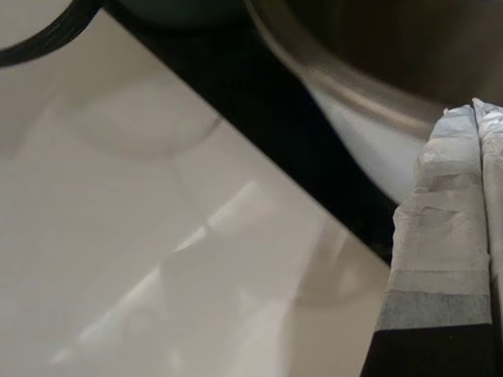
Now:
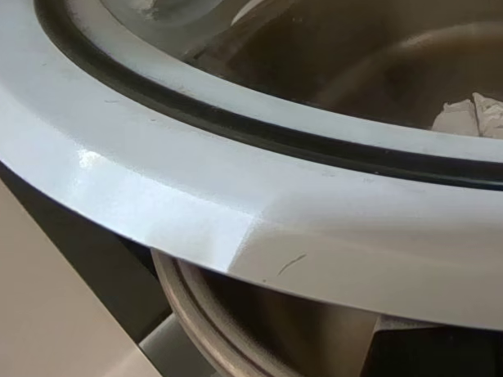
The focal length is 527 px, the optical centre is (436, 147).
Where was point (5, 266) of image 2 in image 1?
[114, 72]
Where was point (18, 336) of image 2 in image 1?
[135, 126]
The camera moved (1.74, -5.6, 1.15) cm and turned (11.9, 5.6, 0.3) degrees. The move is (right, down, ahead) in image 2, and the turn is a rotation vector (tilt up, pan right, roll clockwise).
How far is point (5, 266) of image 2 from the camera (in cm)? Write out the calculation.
Match in image 1: (114, 72)
Lens distortion: too large to triangulate
Estimated depth ≈ 34.6 cm
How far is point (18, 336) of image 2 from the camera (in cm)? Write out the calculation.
Match in image 1: (135, 126)
Lens distortion: too large to triangulate
Estimated depth ≈ 30.6 cm
